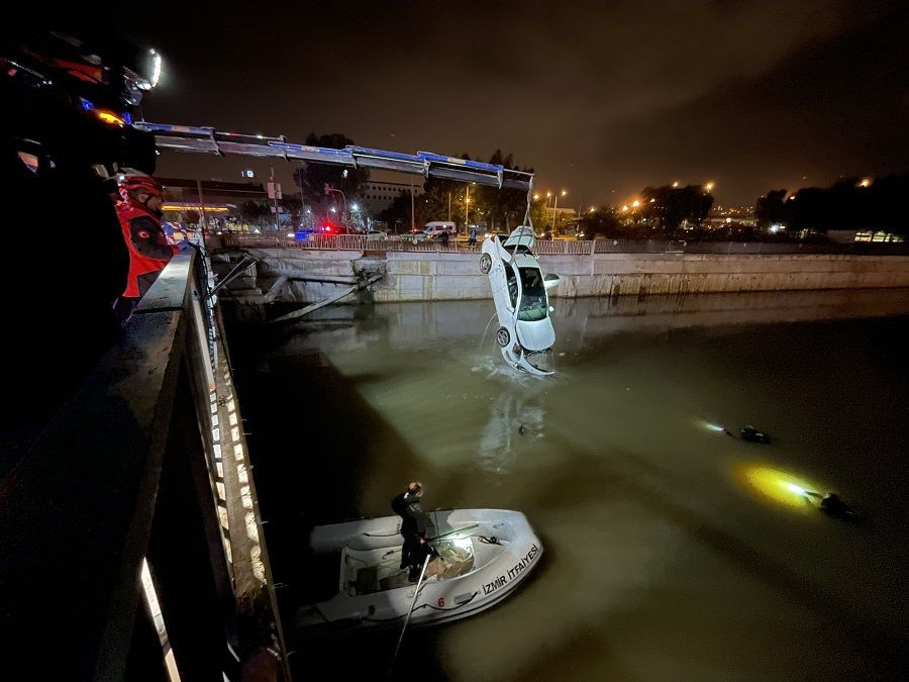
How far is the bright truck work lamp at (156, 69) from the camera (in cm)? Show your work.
Opposite edges: (157, 52), (154, 87)
Real size: about 28.5 cm
Apparent size = sqrt((157 - 154)^2 + (87 - 52)^2) = 35 px
Focal length: about 380 px
Depth = focal length * real size / apparent size = 380 * 28.5 / 35 = 309.4 cm
